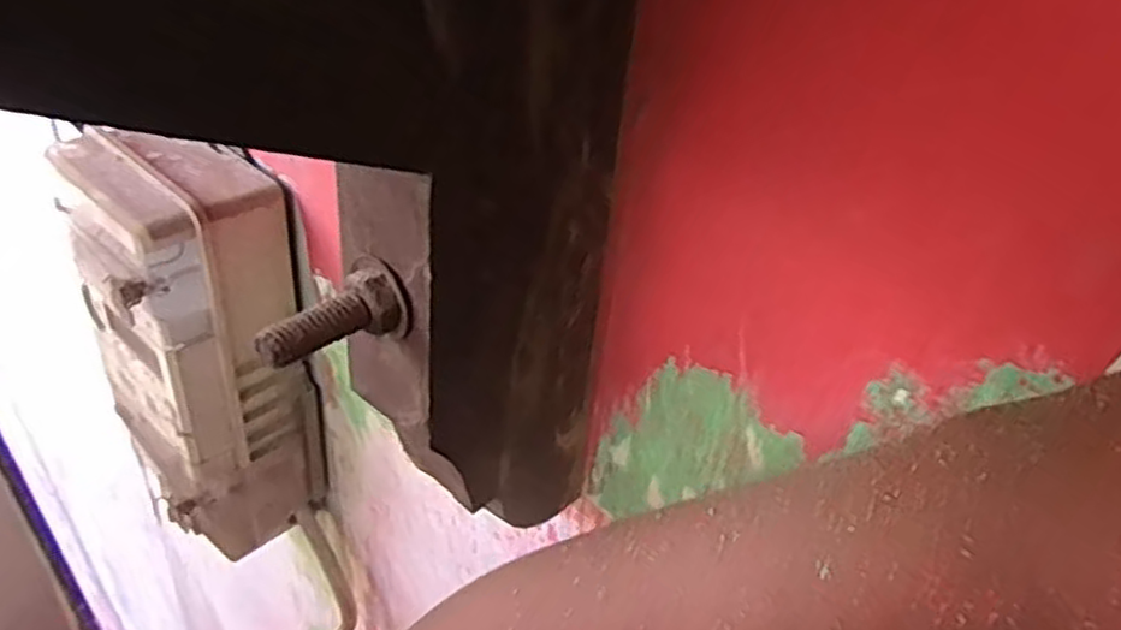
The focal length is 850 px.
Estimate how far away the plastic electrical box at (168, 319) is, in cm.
57.6
